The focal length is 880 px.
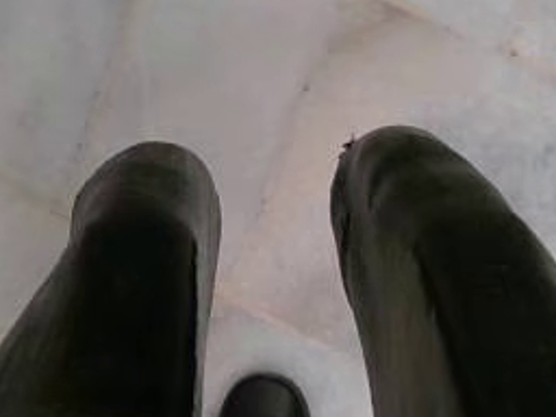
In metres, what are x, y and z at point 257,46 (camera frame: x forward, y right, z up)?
(0.666, -0.016, 0.121)

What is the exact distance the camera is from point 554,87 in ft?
2.130

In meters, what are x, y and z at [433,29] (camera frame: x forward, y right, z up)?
(0.658, 0.114, 0.131)

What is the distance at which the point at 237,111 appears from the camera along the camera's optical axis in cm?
66.4

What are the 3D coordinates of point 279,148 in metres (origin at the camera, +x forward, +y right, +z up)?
(0.660, 0.000, 0.044)

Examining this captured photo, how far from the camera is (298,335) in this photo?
0.651 metres

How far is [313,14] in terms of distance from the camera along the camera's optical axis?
0.665 meters

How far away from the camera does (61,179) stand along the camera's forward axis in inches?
26.38

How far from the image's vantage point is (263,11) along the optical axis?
26.27 inches

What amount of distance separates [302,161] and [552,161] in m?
0.182

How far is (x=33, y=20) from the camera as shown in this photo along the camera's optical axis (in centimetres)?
68.0

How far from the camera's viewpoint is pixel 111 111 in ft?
2.201

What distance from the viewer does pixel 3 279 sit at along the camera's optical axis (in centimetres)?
66.8
